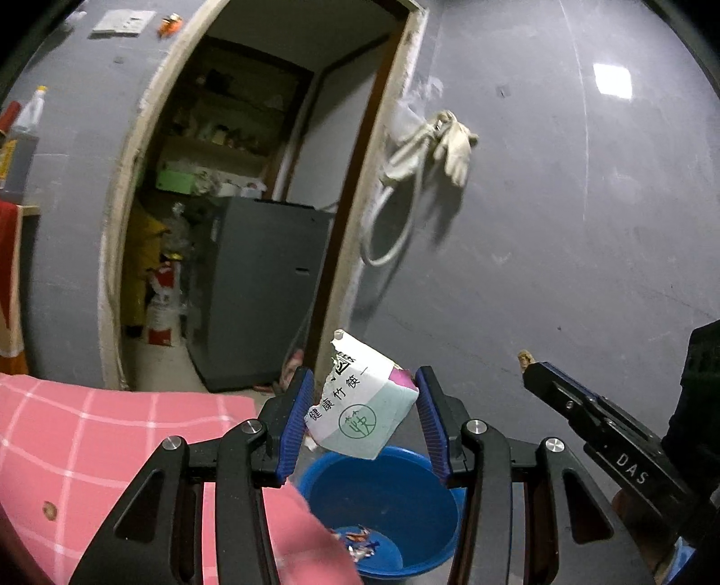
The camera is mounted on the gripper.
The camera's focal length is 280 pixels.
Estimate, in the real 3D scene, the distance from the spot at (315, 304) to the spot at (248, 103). That's roughly 1.7 meters.
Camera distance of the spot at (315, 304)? It's 1.0 meters away.
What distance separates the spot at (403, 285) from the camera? Close to 0.9 meters.
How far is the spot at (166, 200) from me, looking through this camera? About 1.3 meters from the camera.
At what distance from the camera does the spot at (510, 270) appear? It's 0.6 meters away.
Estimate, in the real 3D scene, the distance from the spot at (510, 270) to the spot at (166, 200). Roughly 1.8 meters.
